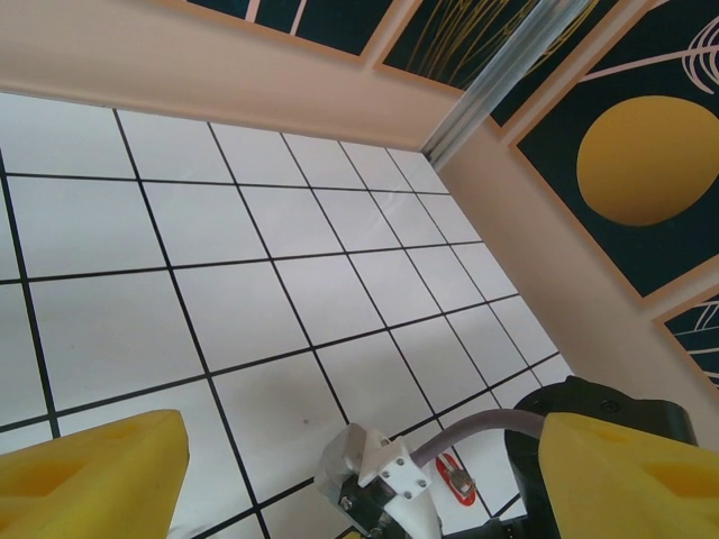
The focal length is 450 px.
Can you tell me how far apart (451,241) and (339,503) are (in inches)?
19.55

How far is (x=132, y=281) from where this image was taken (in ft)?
1.138

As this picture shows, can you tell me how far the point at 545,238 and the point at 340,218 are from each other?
0.373m

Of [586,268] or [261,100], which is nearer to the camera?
[261,100]

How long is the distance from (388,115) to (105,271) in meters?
0.506

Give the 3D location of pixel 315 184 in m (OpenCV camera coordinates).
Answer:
(-0.053, -0.109, 0.553)

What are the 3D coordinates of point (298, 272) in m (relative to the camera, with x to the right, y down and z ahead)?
(-0.060, 0.000, 0.450)

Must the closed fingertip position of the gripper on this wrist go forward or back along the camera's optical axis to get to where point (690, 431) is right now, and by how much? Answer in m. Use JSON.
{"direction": "forward", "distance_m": 0.076}

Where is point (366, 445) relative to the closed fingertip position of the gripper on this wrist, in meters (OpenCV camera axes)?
(0.003, 0.051, 0.125)

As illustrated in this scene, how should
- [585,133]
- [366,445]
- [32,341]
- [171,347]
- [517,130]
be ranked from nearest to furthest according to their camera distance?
[366,445] < [32,341] < [171,347] < [585,133] < [517,130]

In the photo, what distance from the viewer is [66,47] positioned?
40.3 centimetres

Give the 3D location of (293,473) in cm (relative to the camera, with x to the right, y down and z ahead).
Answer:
(-4.7, 14.8, 32.6)

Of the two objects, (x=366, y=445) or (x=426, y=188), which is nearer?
(x=366, y=445)

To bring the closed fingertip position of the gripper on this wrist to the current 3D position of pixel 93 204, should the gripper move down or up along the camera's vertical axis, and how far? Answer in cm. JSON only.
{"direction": "up", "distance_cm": 9.0}

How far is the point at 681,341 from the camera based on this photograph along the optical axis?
0.601 metres

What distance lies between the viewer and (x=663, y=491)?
0.202 feet

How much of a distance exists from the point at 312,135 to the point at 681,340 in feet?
1.926

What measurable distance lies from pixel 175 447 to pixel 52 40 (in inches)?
17.89

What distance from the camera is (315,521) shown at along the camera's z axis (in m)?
0.314

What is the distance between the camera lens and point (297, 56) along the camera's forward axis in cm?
53.3

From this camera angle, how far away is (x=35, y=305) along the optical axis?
298 mm

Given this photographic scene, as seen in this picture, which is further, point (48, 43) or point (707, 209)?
point (707, 209)

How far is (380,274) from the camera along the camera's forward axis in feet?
1.705

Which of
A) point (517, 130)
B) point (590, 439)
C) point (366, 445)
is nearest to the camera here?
point (590, 439)

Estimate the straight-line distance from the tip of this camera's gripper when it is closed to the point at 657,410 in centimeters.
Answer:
14.2

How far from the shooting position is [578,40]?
65.7 cm

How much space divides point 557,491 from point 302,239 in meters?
0.415
